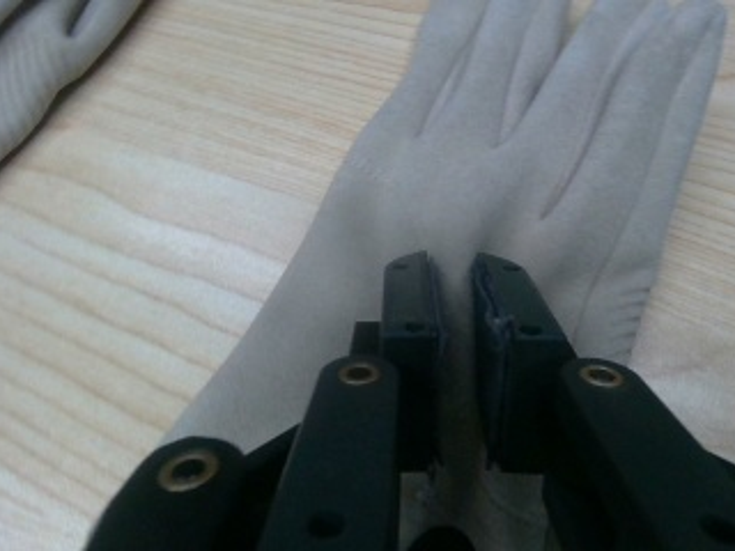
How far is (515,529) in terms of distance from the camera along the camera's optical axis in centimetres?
7.5

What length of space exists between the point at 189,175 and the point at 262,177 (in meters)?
0.020

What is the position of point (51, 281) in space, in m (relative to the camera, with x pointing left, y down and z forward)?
(0.077, 0.001, 0.127)

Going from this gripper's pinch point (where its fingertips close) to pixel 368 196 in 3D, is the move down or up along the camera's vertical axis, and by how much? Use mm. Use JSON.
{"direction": "up", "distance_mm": 23}

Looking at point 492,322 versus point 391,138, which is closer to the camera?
point 492,322

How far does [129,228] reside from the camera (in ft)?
0.438

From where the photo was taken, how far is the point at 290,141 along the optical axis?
146 millimetres

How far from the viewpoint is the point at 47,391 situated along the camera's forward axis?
0.113 metres

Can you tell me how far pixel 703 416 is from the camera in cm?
10.2

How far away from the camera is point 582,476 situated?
60mm

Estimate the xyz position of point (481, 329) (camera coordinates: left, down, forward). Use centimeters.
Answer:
(-1.9, 0.9, 8.3)

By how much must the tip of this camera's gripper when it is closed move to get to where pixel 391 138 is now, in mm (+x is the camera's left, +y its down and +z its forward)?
(11, -38, 5)

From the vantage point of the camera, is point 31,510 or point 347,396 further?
point 31,510

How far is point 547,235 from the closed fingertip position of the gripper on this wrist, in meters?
0.028

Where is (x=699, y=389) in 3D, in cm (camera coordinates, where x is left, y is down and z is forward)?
(-7.4, 2.5, 10.5)

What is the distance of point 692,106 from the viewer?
0.373 ft

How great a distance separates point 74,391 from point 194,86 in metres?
0.096

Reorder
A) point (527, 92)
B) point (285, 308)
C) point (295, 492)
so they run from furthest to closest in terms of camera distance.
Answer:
1. point (527, 92)
2. point (285, 308)
3. point (295, 492)

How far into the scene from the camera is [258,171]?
0.141 metres

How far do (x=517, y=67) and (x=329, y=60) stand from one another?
0.209ft

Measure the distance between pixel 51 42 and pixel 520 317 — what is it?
0.157m

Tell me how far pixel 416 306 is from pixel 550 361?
2.1cm

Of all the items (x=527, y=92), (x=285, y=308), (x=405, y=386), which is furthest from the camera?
(x=527, y=92)

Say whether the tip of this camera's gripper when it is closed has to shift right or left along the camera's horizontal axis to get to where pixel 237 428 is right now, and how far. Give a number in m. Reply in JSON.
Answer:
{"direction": "left", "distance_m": 0.039}

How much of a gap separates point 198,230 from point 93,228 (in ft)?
0.090

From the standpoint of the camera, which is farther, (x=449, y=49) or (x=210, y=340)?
(x=449, y=49)

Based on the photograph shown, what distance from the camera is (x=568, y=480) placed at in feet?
0.209
